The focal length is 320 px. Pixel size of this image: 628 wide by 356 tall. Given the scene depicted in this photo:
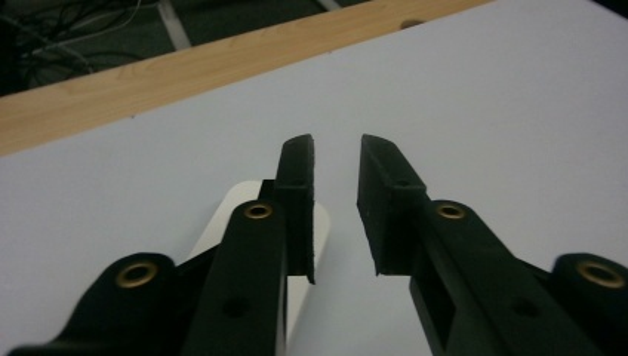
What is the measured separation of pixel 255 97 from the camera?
30.3 cm

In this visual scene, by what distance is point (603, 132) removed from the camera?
30.3 centimetres

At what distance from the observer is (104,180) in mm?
239

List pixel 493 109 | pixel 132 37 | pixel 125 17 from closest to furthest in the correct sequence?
pixel 493 109, pixel 132 37, pixel 125 17

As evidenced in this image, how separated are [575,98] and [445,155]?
0.18m

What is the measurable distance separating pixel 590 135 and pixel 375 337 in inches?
11.23

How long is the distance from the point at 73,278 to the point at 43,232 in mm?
44

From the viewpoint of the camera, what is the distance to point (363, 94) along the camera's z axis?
0.32 metres

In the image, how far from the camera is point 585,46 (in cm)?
39.6

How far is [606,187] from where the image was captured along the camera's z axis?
0.865ft

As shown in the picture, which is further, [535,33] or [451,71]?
[535,33]

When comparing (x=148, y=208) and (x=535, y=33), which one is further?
(x=535, y=33)

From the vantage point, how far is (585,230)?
23.8cm

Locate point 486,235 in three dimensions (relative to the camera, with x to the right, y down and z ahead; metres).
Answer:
(0.038, 0.012, 0.069)

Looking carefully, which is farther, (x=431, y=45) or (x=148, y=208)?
(x=431, y=45)

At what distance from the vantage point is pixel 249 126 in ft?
0.92

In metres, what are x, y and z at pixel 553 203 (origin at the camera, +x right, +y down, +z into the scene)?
(0.190, 0.021, 0.251)

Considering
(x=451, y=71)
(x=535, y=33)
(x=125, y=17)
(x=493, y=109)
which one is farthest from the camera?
(x=125, y=17)

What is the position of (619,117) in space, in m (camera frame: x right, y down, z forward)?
(0.306, -0.059, 0.318)

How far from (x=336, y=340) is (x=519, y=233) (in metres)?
0.15

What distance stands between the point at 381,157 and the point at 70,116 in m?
0.31

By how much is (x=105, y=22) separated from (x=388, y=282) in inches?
69.37

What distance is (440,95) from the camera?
321mm
